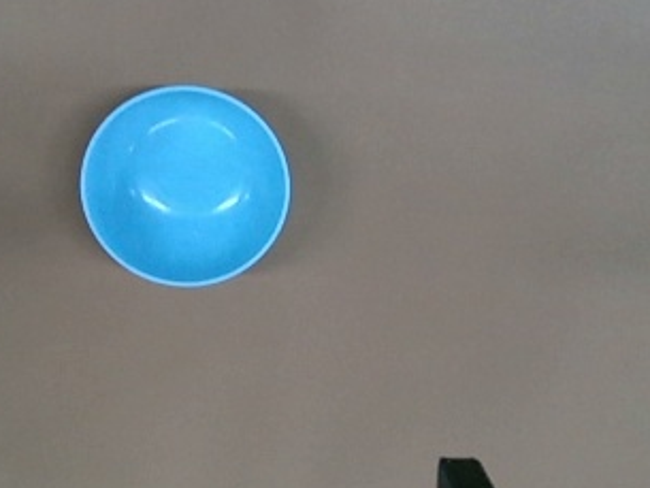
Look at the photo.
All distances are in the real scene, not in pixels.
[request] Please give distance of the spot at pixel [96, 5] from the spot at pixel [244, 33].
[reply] ~101mm
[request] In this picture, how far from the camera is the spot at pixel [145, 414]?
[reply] ~640mm
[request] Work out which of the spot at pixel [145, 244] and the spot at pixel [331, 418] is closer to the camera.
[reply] the spot at pixel [145, 244]
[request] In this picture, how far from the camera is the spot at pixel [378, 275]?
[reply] ~619mm
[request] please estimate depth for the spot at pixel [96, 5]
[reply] ~531mm
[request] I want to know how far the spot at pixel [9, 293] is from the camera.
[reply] ~595mm
